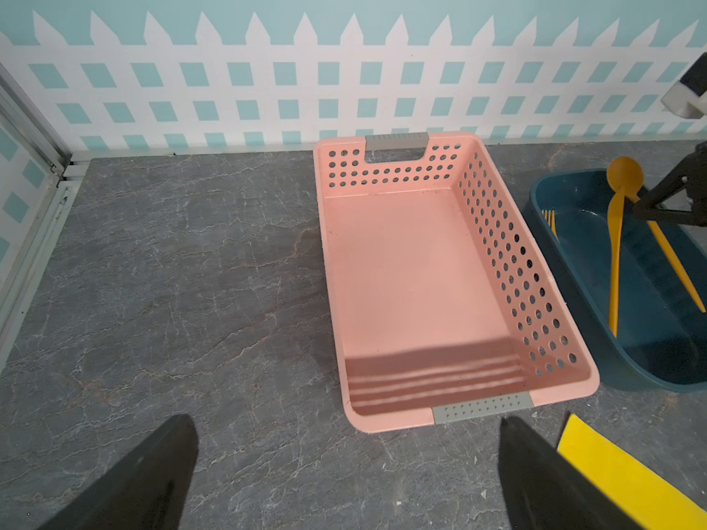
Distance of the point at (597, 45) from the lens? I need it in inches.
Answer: About 17.9 inches.
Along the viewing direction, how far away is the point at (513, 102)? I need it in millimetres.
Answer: Looks like 514 millimetres.
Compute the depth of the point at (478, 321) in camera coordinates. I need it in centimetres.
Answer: Roughly 36.6 centimetres.
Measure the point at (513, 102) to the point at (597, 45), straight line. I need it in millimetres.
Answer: 120 millimetres or so.
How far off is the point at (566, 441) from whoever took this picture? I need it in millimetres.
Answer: It's about 317 millimetres away.
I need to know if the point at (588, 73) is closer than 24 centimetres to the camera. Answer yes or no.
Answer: no
